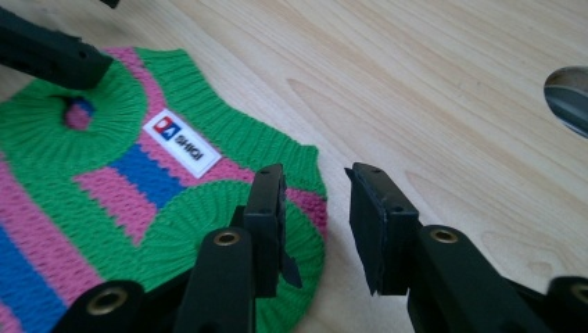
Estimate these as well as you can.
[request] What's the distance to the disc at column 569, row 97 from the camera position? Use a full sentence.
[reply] Along the camera's viewing axis, the disc at column 569, row 97 is 156 millimetres out.
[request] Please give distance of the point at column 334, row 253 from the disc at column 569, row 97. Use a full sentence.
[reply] A straight line from the point at column 334, row 253 to the disc at column 569, row 97 would be 149 millimetres long.
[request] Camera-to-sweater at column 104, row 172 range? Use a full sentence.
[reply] The scene depth at the sweater at column 104, row 172 is 117 millimetres.
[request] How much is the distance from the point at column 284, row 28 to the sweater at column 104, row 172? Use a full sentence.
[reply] The direct distance between the point at column 284, row 28 and the sweater at column 104, row 172 works out to 125 millimetres.
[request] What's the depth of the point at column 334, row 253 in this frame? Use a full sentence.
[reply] From the viewpoint of this photo, the point at column 334, row 253 is 121 millimetres away.
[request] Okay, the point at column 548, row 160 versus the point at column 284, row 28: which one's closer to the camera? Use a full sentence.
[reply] Depth-wise, of the point at column 548, row 160 and the point at column 284, row 28, the nearer is the point at column 548, row 160.
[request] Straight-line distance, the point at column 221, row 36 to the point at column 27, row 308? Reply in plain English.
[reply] Straight-line distance, the point at column 221, row 36 to the point at column 27, row 308: 153 millimetres.
